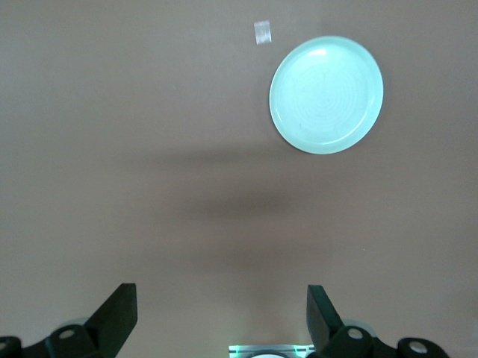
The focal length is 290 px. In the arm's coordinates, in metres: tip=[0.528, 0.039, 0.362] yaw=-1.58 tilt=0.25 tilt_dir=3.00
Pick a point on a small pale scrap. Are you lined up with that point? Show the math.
Small pale scrap: at (263, 26)
Spot straight below the gripper: (241, 148)
Gap right in the image ≈ 0.038 m
Gap up in the image ≈ 0.194 m
Image right, in the arm's axes = (cos(yaw), sin(yaw)) = (cos(-1.58), sin(-1.58)) = (-0.009, -1.000)
Image up, in the arm's axes = (-sin(yaw), cos(yaw)) = (1.000, -0.009)
Move = gap right * image right + gap up * image up = 0.038 * (-0.009, -1.000) + 0.194 * (1.000, -0.009) = (0.194, -0.040) m
New position = tip + move = (0.528, 0.039) + (0.194, -0.040) = (0.722, -0.001) m
Distance to move = sqrt(0.194^2 + (-0.040)^2) = 0.198 m
Lined up (within 0.02 m)? 0.198 >= 0.02, so no
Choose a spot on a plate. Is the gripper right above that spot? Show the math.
Plate: at (326, 96)
Spot straight below the gripper: (241, 148)
Gap right in the image ≈ 0.142 m
Gap up in the image ≈ 0.086 m
Image right, in the arm's axes = (cos(yaw), sin(yaw)) = (cos(-1.58), sin(-1.58)) = (-0.009, -1.000)
Image up, in the arm's axes = (-sin(yaw), cos(yaw)) = (1.000, -0.009)
Move = gap right * image right + gap up * image up = 0.142 * (-0.009, -1.000) + 0.086 * (1.000, -0.009) = (0.085, -0.143) m
New position = tip + move = (0.528, 0.039) + (0.085, -0.143) = (0.613, -0.104) m
Distance to move = sqrt(0.085^2 + (-0.143)^2) = 0.166 m
Lined up (within 0.02 m)? 0.166 >= 0.02, so no
